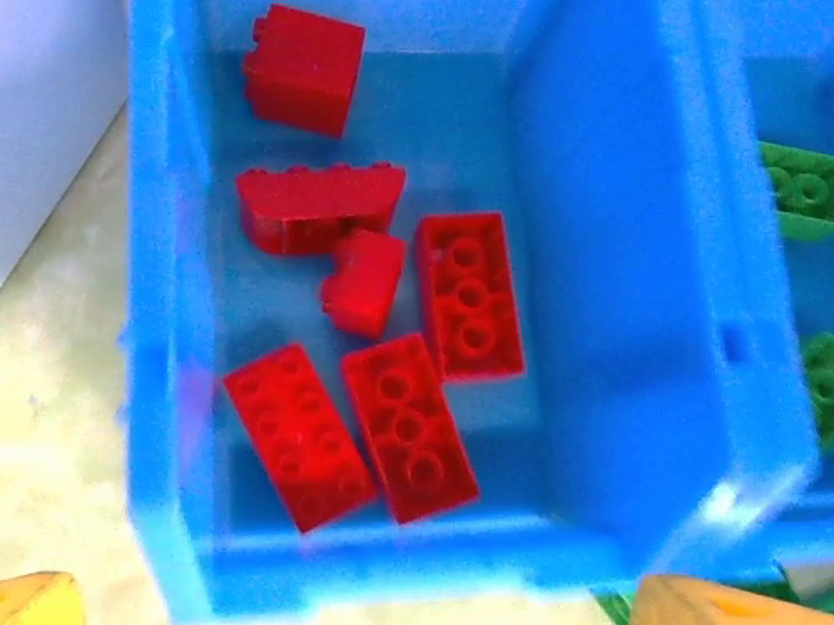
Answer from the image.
- From the camera's own point of view, is the green lego near x=809, y=181 toward its left or right?
= right
- If the red lego near x=393, y=386 tows the green lego near x=809, y=181 behind it, which way is the pair heading in the image, left or right?
= left
- Should a person facing the camera turn left to look at the blue tray near x=554, y=94?
= yes
- Which has less clearance from the photo's bottom edge, the red lego near x=393, y=386 or the green lego near x=809, y=181?
= the red lego
- Printing this photo line by line beginning at the top, would the red lego near x=393, y=386 start printing earlier than the green lego near x=809, y=181?
= no
